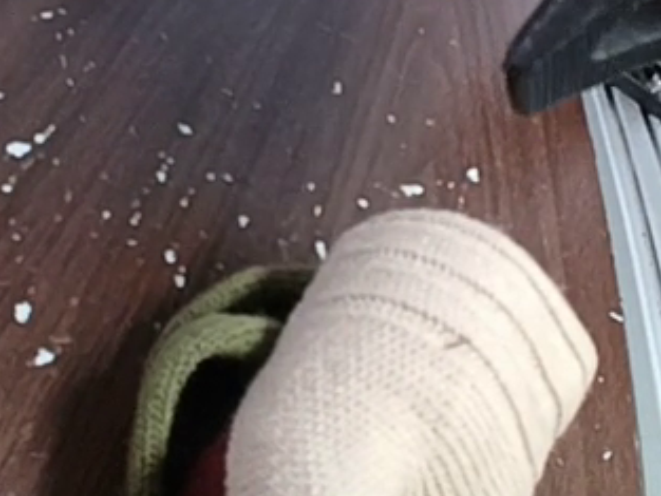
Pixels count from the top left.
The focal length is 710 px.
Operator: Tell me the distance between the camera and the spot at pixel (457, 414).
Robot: 0.098 m
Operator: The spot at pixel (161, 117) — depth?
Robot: 0.171 m
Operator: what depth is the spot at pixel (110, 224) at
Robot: 0.145 m
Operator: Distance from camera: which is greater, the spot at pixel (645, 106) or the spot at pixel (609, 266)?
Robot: the spot at pixel (645, 106)
